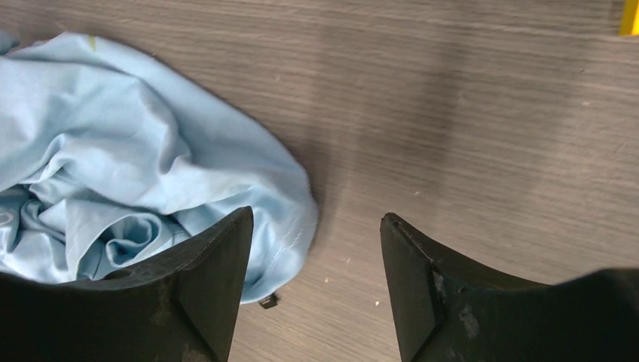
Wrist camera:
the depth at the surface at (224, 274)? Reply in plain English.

From the lens, the surface at (224, 274) is about 0.108 m away.

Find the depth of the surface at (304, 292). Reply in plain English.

The depth of the surface at (304, 292) is 0.220 m.

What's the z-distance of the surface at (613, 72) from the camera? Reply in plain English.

The surface at (613, 72) sits 0.120 m from the camera.

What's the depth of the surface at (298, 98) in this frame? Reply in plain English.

The surface at (298, 98) has a depth from the camera of 0.176 m.

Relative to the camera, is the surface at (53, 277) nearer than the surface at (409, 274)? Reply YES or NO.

NO.

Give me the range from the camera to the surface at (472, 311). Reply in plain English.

The surface at (472, 311) lies at roughly 0.060 m from the camera.

